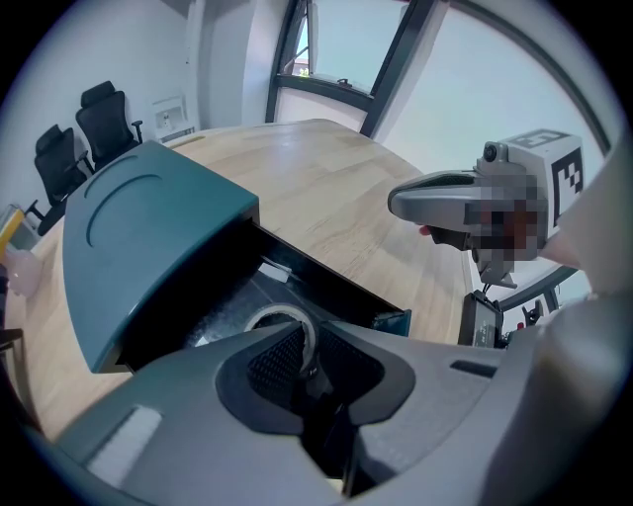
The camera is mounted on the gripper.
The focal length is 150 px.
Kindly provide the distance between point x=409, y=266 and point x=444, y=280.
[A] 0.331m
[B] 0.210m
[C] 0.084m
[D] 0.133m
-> C
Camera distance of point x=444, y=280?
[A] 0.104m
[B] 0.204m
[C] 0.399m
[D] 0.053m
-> B
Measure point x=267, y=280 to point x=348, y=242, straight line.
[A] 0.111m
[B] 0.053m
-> A
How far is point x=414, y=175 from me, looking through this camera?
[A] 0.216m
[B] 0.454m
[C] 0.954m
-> B
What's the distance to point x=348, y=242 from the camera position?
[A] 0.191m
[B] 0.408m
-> A
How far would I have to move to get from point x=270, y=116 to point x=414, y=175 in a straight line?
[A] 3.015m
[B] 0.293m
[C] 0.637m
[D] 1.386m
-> D
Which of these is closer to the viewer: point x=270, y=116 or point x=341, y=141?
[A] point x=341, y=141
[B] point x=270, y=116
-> A
